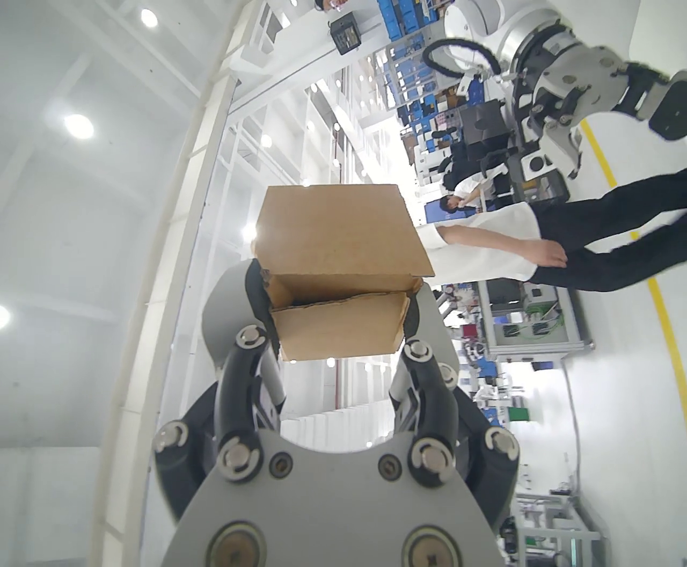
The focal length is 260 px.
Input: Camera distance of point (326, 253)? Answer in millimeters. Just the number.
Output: 114
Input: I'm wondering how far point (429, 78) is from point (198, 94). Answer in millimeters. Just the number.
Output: 5238
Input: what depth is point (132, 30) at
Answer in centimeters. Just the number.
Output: 460.8
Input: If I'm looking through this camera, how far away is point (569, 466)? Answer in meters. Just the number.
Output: 3.116
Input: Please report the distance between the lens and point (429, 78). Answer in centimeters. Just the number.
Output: 525.6
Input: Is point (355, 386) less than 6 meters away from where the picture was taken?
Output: no
